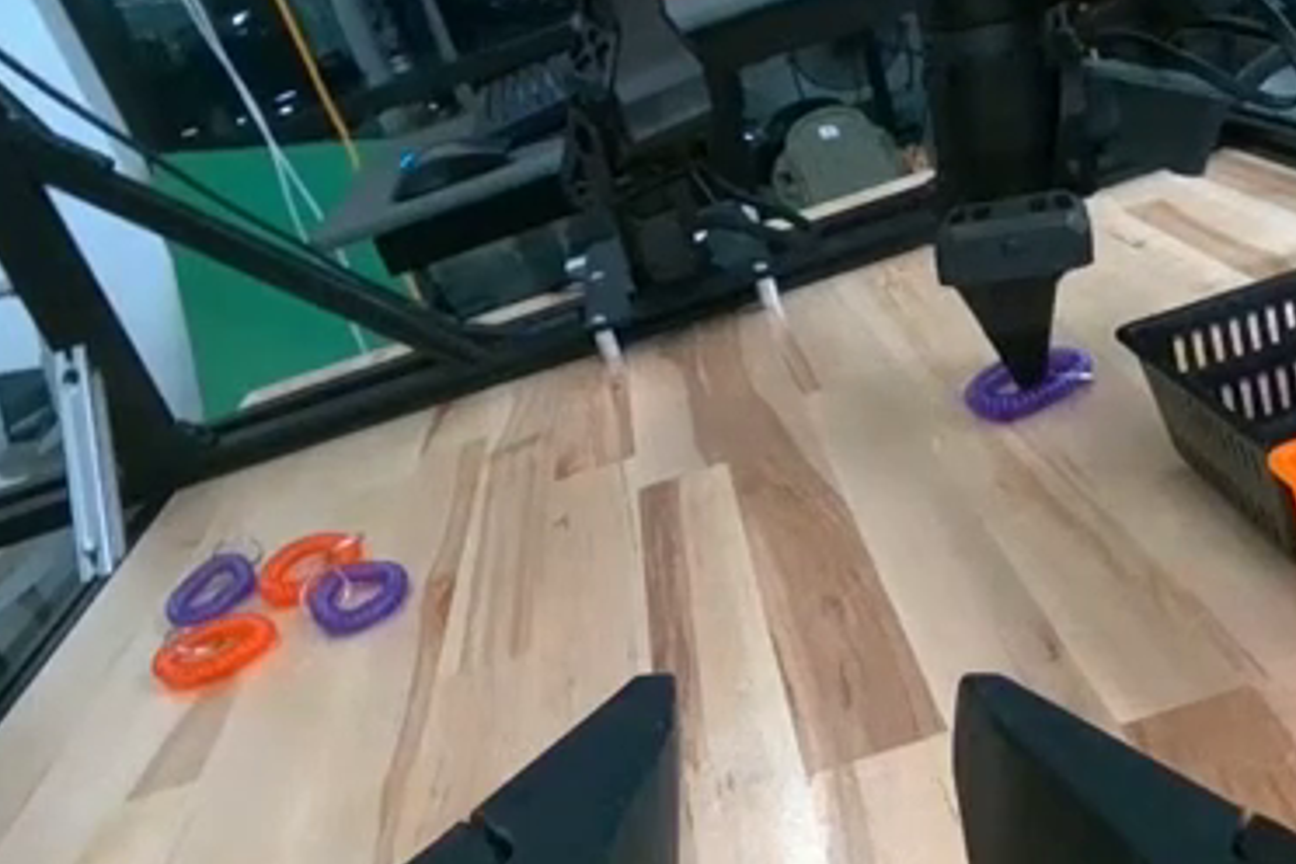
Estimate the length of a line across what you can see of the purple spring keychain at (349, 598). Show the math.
Real size ≈ 4.4 cm
Edge pixels: (314, 616), (405, 571)
Size in the image = √((405 − 314)² + (616 − 571)²) = 102 px
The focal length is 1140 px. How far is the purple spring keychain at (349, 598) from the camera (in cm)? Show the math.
Distance = focal length × real size ÷ size in the image = 1140 × 4.4 ÷ 102 = 49.2 cm
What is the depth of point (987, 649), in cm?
35.8
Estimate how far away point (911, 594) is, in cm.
39.7
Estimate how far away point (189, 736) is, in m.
0.463
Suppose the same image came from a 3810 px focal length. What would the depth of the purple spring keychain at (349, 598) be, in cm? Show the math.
Distance = focal length × real size ÷ size in the image = 3810 × 4.4 ÷ 102 = 164.4 cm
